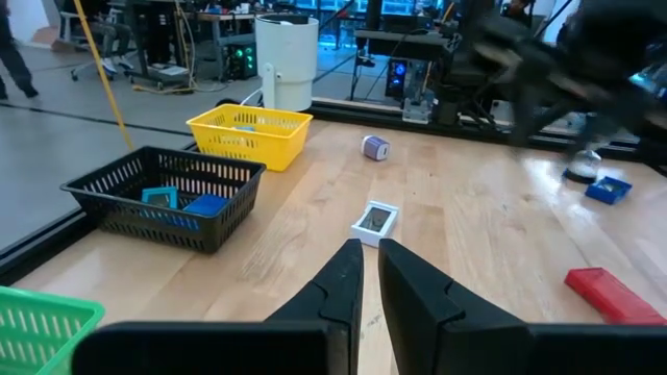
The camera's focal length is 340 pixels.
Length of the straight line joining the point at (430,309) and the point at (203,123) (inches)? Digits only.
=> 19.4
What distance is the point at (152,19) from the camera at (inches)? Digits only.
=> 135.3
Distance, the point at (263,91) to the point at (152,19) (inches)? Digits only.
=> 145.9
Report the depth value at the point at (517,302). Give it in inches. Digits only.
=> 11.3
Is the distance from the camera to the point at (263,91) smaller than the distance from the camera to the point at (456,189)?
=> No.
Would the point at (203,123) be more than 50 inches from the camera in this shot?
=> No.
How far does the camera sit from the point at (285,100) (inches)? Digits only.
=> 23.3
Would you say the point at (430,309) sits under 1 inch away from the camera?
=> No.
